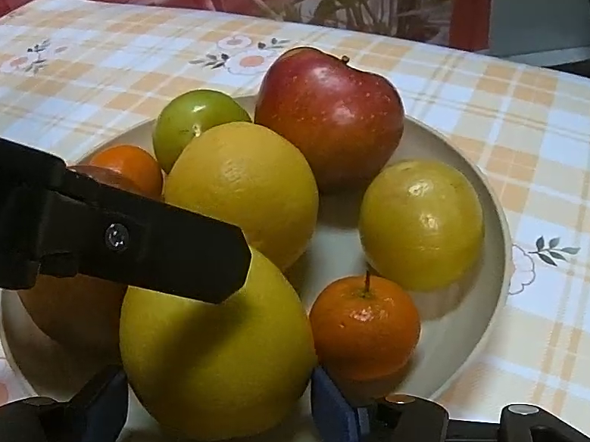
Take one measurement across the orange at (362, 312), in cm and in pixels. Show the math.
Physical size: about 3.3 cm
Opposite edges: (355, 275), (377, 378)
Size in pixels = sqrt((377 - 355)^2 + (378 - 275)^2) = 105 px
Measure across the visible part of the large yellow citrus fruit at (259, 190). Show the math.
Physical size: about 5.5 cm
Opposite edges: (186, 146), (315, 223)
Size in pixels = sqrt((315 - 186)^2 + (223 - 146)^2) = 150 px
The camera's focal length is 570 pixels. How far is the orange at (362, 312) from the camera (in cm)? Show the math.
Depth = focal length * physical size / size in pixels = 570 * 3.3 / 105 = 17.9 cm
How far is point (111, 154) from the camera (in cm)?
24.6
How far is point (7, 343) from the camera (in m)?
0.19
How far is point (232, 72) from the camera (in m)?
0.36
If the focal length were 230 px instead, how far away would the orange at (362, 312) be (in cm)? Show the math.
Depth = focal length * physical size / size in pixels = 230 * 3.3 / 105 = 7.2 cm
